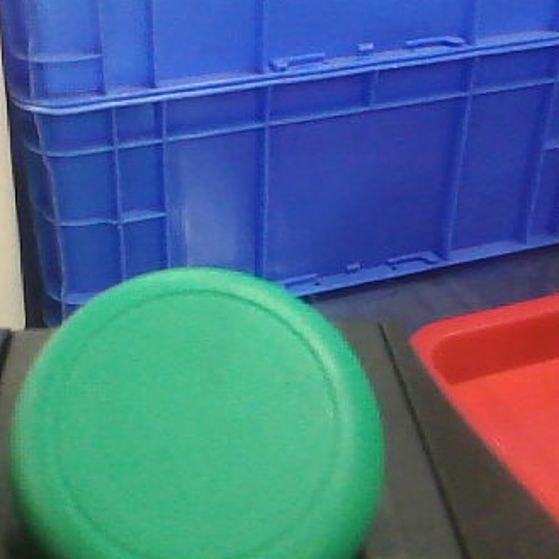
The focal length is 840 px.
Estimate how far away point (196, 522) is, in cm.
7.3
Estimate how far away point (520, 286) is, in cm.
57.0
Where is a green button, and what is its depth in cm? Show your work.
Pixel: (197, 451)
Edge pixels: (12, 440), (381, 440)
Apparent span = 381 - 12 = 369 px
Real span ≈ 3.4 cm
Distance = focal length · real span / apparent span = 840 · 3.4 / 369 = 7.7 cm
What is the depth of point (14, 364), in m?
0.101
